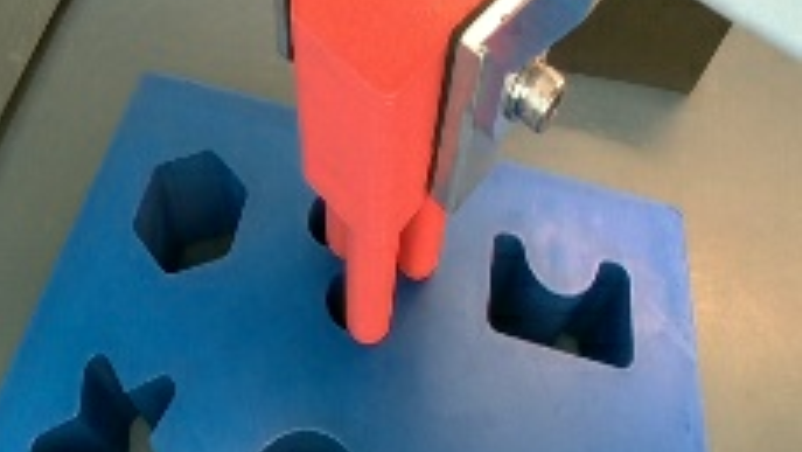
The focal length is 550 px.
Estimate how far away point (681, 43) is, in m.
0.283
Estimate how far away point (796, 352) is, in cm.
24.0
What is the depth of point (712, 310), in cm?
24.8
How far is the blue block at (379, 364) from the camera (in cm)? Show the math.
Physical span ≈ 23.0 cm
Edges: (15, 364), (695, 364)
Span in the image = 695 − 15 = 680 px
Depth = focal length × physical span / span in the image = 550 × 23.0 / 680 = 18.6 cm
